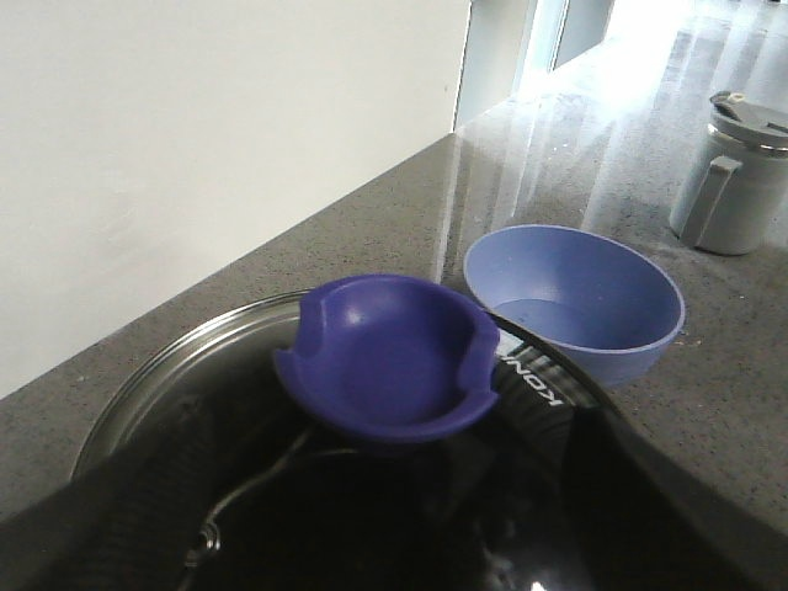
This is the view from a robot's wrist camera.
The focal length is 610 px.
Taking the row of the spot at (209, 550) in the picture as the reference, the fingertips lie above it.
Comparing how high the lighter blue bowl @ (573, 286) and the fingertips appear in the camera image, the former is higher.
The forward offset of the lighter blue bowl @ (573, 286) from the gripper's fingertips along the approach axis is 34.7 centimeters.
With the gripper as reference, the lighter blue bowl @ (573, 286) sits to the right.
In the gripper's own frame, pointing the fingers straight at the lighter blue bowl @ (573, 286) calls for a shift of 14.6 centimeters to the right and 10.8 centimeters down.
